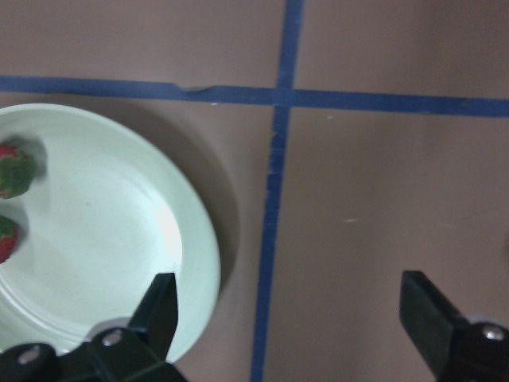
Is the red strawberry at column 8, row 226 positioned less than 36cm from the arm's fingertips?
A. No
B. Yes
B
